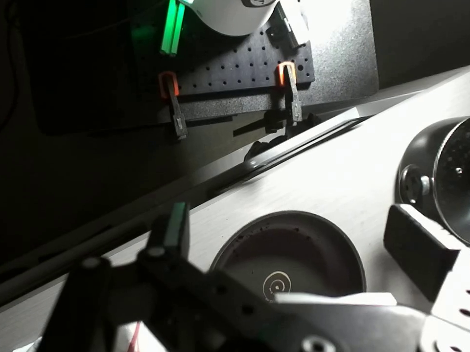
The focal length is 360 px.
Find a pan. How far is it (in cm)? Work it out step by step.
Pixel: (320, 264)
Edges: (214, 259), (355, 251)
Size in pixels = √((355 − 214)² + (259 − 251)²) = 141 px
Physical size ≈ 24.9 cm
Depth = focal length × physical size ÷ size in pixels = 360 × 24.9 ÷ 141 = 63.6 cm
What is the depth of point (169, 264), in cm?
11.0
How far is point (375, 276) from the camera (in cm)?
74.2
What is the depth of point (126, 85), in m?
0.572
